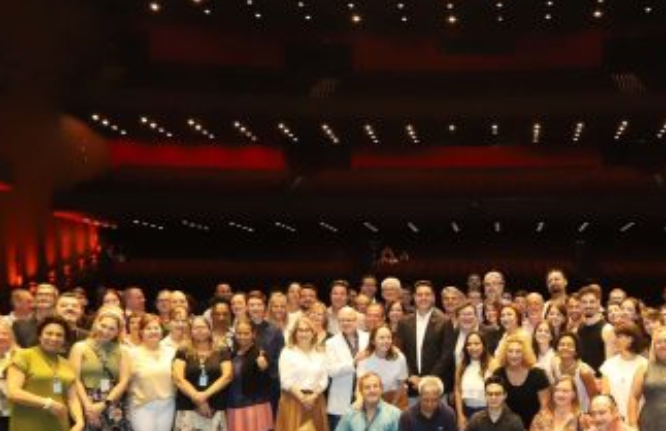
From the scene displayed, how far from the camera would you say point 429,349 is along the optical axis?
5.93 m

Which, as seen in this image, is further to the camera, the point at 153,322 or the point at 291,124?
the point at 291,124

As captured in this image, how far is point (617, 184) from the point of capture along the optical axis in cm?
1943

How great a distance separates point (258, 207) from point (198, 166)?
545 cm

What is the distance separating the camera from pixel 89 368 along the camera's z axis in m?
5.45

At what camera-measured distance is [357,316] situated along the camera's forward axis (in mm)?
6039

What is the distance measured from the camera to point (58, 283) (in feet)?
61.1

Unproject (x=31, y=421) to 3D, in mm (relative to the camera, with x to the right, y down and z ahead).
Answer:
(-1972, 1398, 5005)

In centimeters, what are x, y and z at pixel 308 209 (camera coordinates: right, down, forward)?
(-52, -8, 1860)

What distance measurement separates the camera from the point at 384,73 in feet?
72.1

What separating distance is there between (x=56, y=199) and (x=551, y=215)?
1193cm

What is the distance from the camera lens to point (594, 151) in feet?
70.1

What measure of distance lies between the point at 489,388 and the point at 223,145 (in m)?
19.6

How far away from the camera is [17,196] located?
16.8 meters

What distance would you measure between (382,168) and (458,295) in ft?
48.2

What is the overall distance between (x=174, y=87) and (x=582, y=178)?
1144 centimetres

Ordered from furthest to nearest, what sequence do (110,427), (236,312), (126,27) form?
(126,27), (236,312), (110,427)

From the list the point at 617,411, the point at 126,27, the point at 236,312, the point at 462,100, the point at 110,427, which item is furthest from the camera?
the point at 126,27

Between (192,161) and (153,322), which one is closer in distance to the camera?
(153,322)

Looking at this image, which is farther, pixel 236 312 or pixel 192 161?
pixel 192 161

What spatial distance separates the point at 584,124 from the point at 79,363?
16.1 m

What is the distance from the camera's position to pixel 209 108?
19.3 metres

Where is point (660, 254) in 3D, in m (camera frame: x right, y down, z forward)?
(10.12, 1.16, 21.06)
